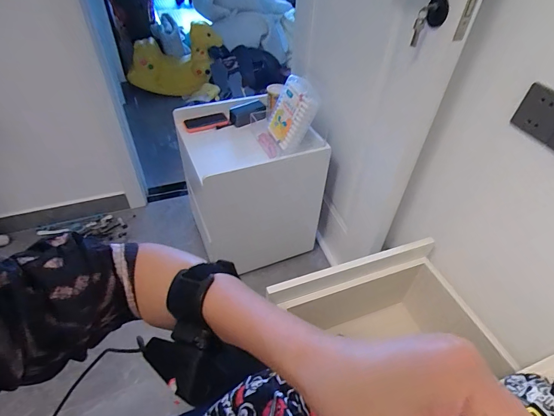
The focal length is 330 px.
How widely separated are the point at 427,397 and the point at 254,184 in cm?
110.4

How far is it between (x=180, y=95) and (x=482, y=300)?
81.50 inches

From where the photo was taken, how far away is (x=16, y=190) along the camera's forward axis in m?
1.30

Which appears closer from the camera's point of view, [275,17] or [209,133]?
[209,133]

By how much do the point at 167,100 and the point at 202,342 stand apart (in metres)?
2.28

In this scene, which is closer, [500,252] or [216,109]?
[500,252]

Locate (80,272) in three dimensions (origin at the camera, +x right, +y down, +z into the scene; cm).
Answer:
(-14.8, 4.9, 24.9)

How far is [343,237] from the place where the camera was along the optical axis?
1.23 metres

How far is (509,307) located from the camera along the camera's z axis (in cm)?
78.6

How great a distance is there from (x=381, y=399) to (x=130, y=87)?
7.845 ft

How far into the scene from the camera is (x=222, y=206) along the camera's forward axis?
1.31 m

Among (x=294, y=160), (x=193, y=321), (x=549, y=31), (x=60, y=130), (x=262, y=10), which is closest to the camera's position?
(x=193, y=321)

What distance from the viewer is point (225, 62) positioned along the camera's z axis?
7.105ft

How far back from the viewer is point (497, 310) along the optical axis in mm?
805

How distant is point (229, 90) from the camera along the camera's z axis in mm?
2091

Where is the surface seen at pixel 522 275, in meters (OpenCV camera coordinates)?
(0.575, 0.157, 0.773)

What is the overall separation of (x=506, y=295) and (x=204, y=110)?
1049mm

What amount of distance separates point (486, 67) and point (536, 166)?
23.9 centimetres

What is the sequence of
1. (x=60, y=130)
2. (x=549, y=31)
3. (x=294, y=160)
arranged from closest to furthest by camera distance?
(x=549, y=31) → (x=294, y=160) → (x=60, y=130)

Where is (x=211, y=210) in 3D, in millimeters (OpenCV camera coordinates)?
(-260, 9, 1320)

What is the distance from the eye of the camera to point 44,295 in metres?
0.23

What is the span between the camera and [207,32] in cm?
199.6

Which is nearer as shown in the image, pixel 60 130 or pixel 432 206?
pixel 432 206
